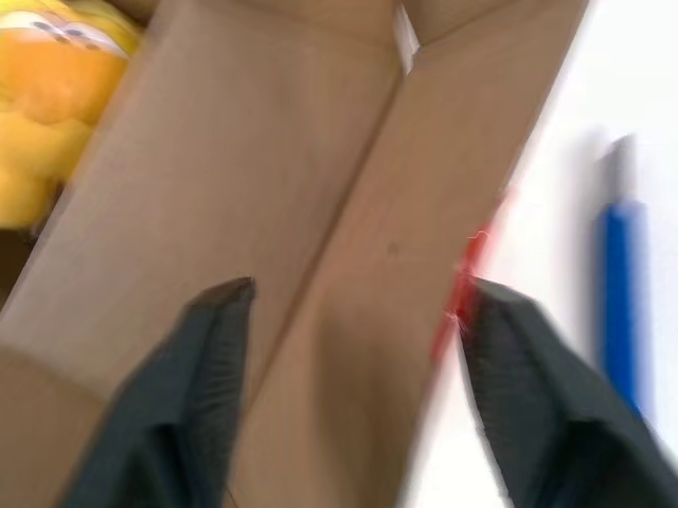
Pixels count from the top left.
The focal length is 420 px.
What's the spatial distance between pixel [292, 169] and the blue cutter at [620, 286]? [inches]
Approximately 5.4 in

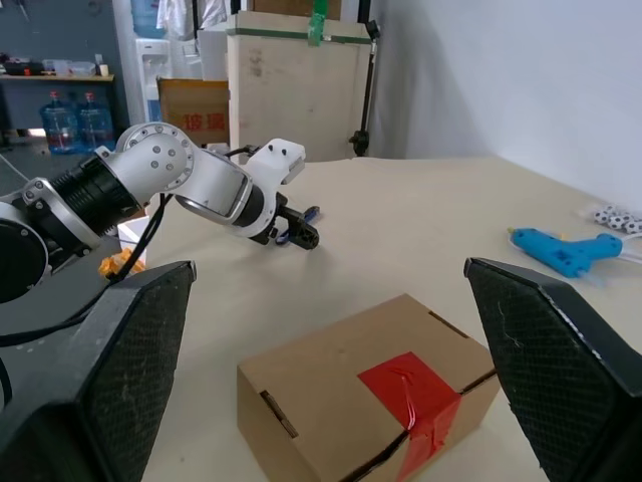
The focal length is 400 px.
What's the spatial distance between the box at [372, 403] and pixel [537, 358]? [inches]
Approximately 6.2 in

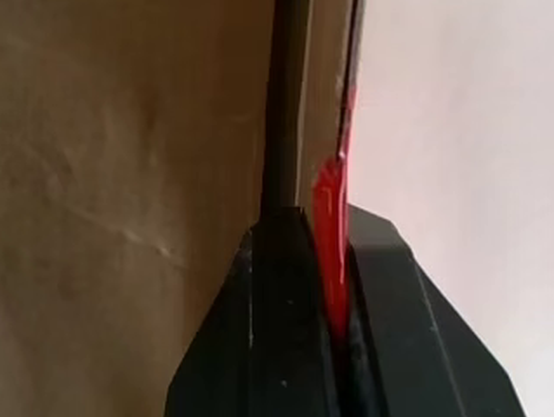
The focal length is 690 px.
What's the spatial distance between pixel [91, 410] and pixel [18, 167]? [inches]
Approximately 1.5 in

